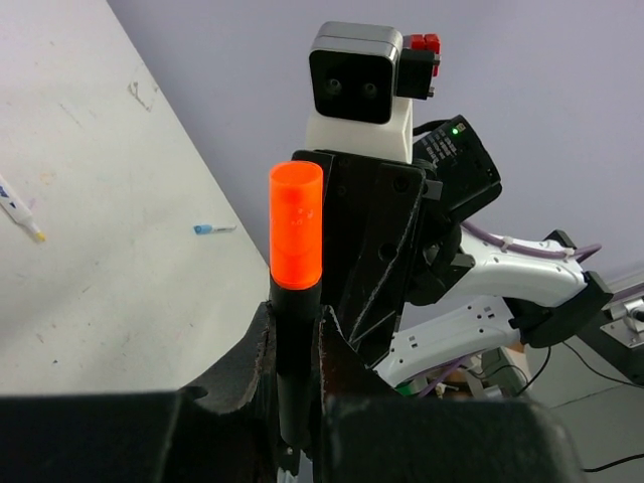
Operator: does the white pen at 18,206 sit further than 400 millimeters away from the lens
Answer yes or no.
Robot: no
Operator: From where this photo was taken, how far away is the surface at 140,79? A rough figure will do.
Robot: 597 millimeters
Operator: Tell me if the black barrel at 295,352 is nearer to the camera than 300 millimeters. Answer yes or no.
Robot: yes
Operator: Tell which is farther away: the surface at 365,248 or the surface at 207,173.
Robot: the surface at 207,173
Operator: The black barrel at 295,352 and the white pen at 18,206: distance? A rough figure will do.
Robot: 289 millimeters
